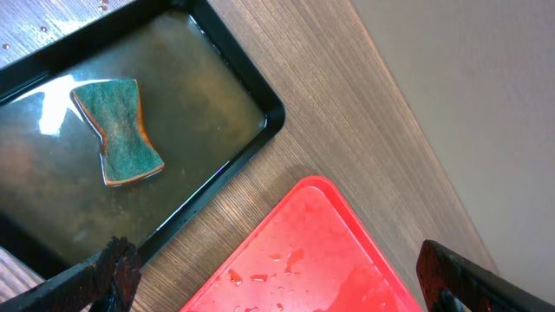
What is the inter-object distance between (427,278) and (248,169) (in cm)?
27.3

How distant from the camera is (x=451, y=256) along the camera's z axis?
0.258 ft

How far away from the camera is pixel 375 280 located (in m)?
0.439

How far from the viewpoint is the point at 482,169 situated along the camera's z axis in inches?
19.86

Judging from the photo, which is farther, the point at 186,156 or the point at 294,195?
the point at 294,195

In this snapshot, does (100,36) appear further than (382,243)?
No

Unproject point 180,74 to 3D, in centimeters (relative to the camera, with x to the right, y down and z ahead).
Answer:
(-10.8, -9.2, 31.1)

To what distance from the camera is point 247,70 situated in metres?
0.328

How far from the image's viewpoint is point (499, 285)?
0.208 feet

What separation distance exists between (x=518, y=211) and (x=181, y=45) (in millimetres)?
627

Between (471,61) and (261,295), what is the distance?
1.414ft

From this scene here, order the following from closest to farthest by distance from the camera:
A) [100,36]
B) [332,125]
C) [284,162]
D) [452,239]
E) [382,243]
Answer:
[100,36] < [284,162] < [332,125] < [382,243] < [452,239]

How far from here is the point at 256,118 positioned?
0.352 metres

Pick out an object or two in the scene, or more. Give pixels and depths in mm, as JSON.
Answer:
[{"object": "green sponge", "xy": [117, 130], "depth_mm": 247}]

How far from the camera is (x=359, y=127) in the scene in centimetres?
45.0

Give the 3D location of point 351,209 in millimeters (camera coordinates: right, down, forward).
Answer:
(105, 75, 405)

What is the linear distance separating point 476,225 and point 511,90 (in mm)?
338

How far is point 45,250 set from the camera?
0.790 ft
